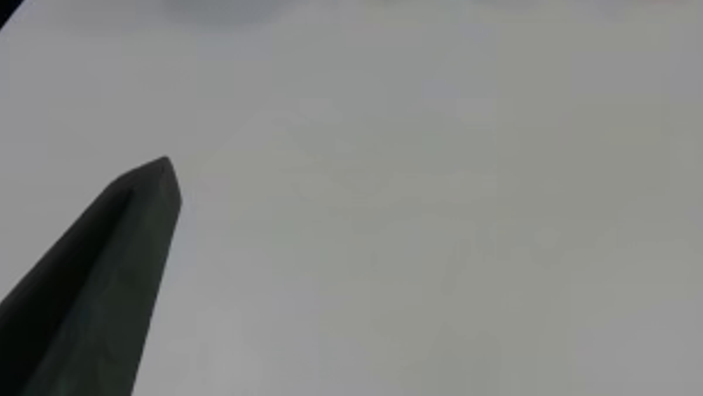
Along the camera's viewing axis, the table near (446, 151) is 0.36 meters out.
Relative to the camera, the spot at (380, 272) sits at a depth of 0.30 meters.
The additional distance from the camera to the spot at (483, 190), beyond the spot at (591, 385), is 0.08 meters.
Seen from the camera, the spot at (343, 336) lies at a depth of 0.28 meters.
Between the spot at (493, 343) and the spot at (242, 104), the one closer to the camera is the spot at (493, 343).
The actual distance between the table near (446, 151) and the spot at (242, 104) is close to 0.11 meters.
In camera coordinates, the spot at (373, 94) has a depth of 0.39 meters.
